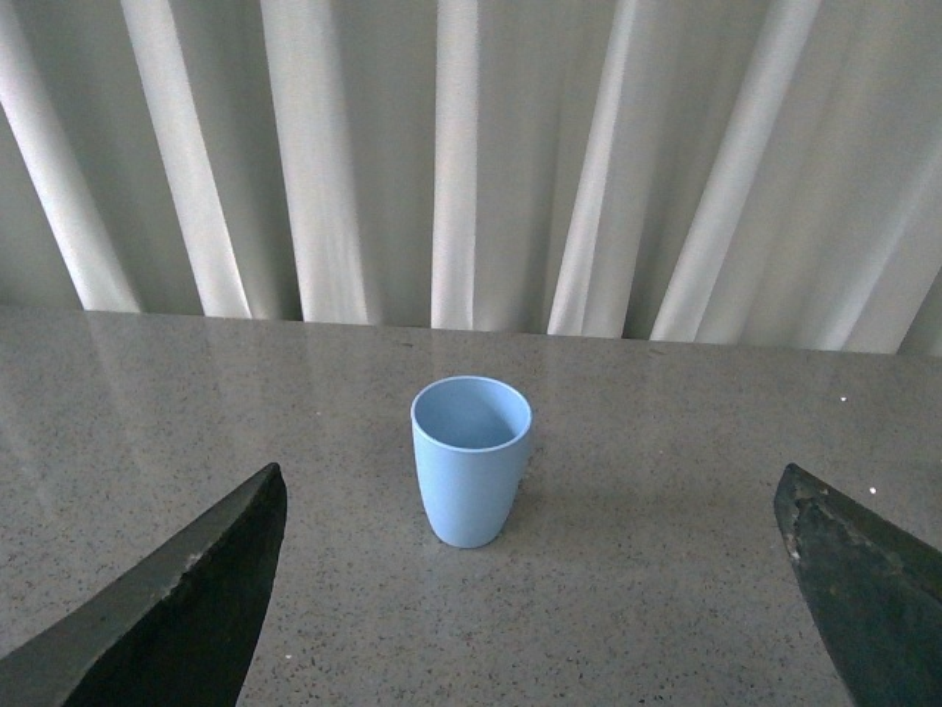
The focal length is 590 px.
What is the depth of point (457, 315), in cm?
66.6
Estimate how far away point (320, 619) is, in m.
0.367
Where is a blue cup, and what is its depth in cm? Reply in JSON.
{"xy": [471, 458], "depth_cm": 34.9}
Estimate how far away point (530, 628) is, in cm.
36.6
